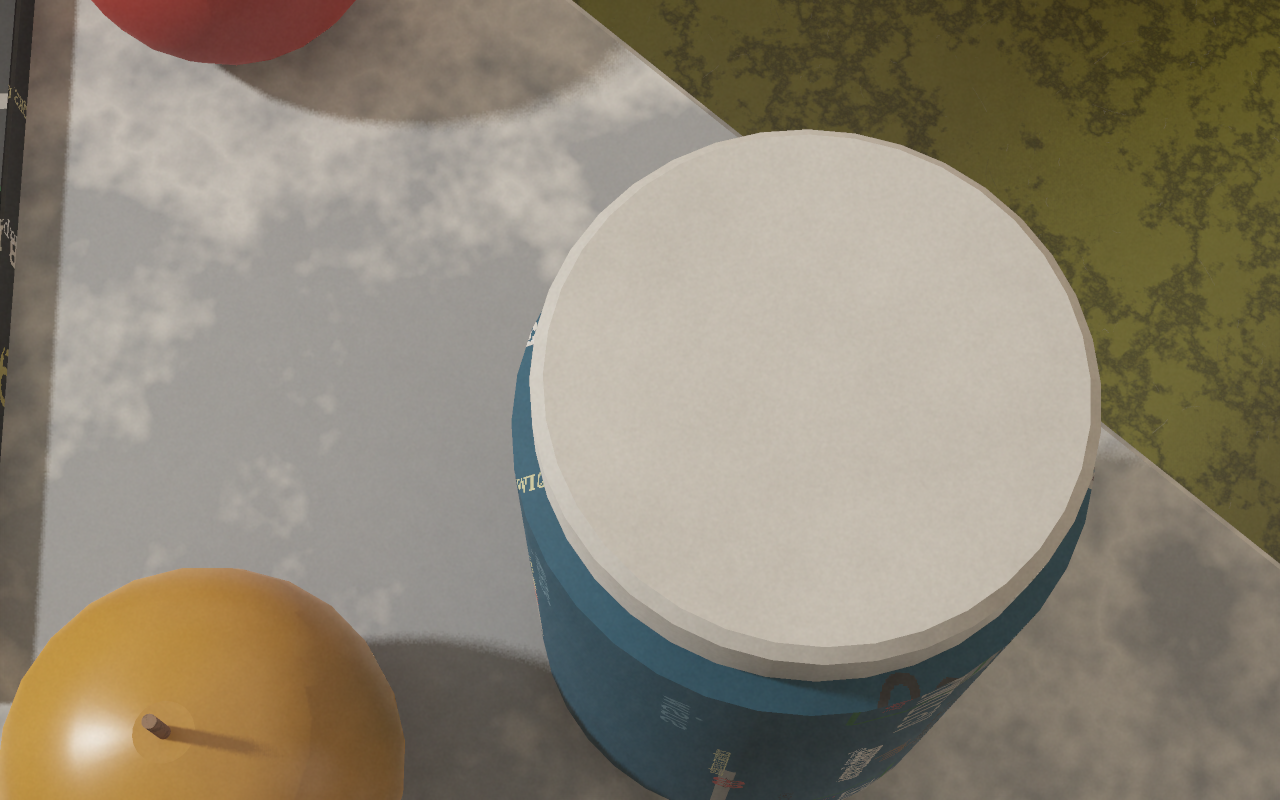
<question>the depth at the point at [626, 597], in metres?</question>
<answer>0.248</answer>
<question>How far back from the lens is the jar at [796, 460], in metres?</question>
<answer>0.250</answer>
<question>Can you measure the jar at [796, 460] to the point at [1044, 585], in metres?</question>
<answer>0.044</answer>
<question>Distance, the point at [115, 690] to the point at [471, 527], in metres?</question>
<answer>0.100</answer>
<question>Determine the additional camera distance of the point at [425, 165] over the point at [115, 690]. Use metres.</question>
<answer>0.112</answer>
